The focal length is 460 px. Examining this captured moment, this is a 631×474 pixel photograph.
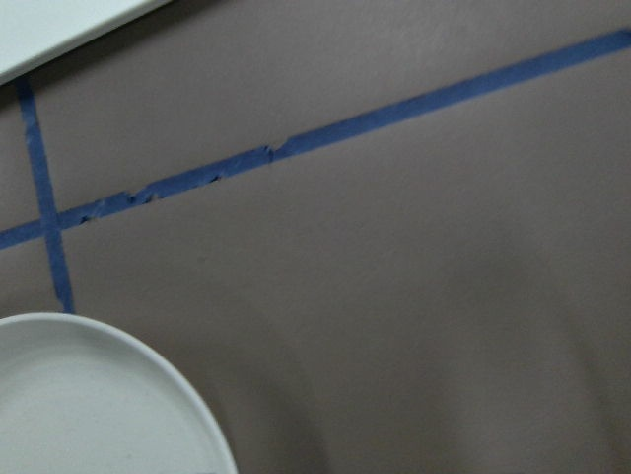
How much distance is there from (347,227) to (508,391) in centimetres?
10.6

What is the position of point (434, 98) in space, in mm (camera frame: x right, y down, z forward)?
(58, -67, 224)

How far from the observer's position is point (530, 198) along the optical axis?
21.4cm

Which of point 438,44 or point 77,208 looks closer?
point 438,44

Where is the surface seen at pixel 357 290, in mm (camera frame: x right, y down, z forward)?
(20, 27, 224)

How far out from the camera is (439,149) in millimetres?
222

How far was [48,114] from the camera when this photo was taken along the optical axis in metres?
0.255

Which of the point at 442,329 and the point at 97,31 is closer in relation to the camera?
the point at 442,329

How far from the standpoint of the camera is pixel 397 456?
0.216 meters

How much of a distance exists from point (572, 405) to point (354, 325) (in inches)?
4.10

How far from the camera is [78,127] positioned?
9.92 inches

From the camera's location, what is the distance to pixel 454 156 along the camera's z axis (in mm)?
221

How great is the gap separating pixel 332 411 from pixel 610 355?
130mm

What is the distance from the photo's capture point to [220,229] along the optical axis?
0.236m

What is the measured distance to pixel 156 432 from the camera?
0.229 m

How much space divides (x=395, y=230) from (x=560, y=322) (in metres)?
0.086

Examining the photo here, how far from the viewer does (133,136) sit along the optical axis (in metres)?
0.247

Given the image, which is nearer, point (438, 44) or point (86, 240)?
point (438, 44)

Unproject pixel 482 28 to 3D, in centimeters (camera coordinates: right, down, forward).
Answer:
(8.1, -10.2, 22.3)

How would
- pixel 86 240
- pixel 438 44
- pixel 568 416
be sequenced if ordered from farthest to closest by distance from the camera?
pixel 86 240 → pixel 438 44 → pixel 568 416

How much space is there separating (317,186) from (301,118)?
3.6 centimetres

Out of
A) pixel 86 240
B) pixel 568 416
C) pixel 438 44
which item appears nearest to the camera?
pixel 568 416

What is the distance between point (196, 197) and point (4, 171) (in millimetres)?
117
